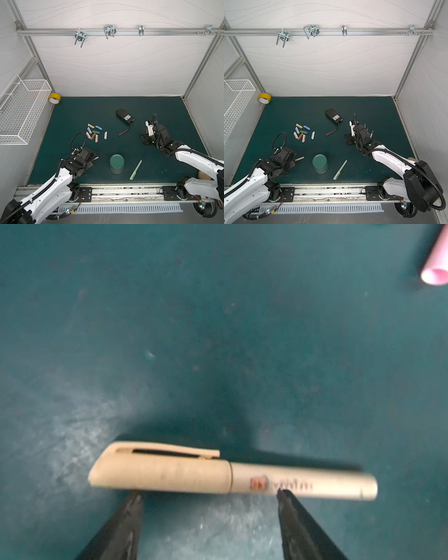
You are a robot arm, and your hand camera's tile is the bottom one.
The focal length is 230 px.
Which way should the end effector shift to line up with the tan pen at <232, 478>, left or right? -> Going by the photo, right.
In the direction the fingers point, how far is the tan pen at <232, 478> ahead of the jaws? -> Roughly 1 cm ahead of the tips.
